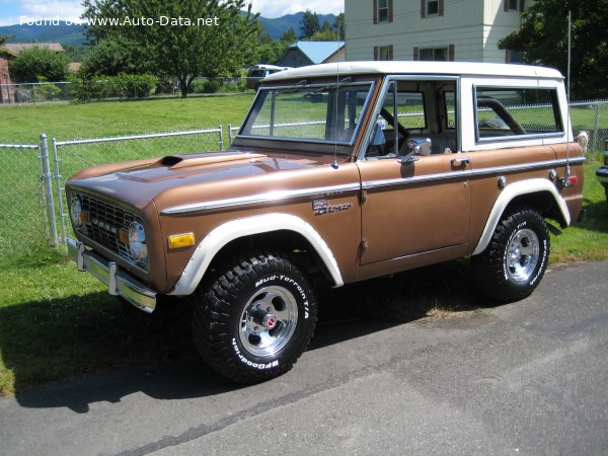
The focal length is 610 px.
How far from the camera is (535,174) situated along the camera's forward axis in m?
5.12

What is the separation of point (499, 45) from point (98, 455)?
60.1ft

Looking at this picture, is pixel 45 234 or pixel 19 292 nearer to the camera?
pixel 19 292

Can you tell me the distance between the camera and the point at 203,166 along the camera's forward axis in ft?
13.8

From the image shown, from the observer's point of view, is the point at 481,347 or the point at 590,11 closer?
the point at 481,347

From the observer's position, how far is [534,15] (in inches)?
667

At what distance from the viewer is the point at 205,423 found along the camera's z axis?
3.40 meters

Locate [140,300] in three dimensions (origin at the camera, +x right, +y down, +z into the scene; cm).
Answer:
(-93, 41, 346)

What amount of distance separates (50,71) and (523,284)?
5545cm

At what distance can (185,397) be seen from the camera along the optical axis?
3697 mm

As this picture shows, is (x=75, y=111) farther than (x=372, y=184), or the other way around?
(x=75, y=111)

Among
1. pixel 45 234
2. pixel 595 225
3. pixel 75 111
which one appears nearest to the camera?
pixel 45 234

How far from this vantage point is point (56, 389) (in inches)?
150

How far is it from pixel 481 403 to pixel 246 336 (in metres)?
1.47

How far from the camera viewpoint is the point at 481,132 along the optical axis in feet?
16.1

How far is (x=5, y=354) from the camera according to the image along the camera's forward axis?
420 cm

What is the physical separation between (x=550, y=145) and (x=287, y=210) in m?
2.81

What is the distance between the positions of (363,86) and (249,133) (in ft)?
4.31

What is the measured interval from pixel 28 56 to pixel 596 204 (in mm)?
54056

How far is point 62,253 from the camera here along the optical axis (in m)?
6.42

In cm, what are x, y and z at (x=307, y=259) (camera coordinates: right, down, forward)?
(2, 22, 418)

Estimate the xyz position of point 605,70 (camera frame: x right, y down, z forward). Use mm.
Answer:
(7210, -3769, 14547)

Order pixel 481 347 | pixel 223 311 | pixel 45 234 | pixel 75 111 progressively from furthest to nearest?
1. pixel 75 111
2. pixel 45 234
3. pixel 481 347
4. pixel 223 311
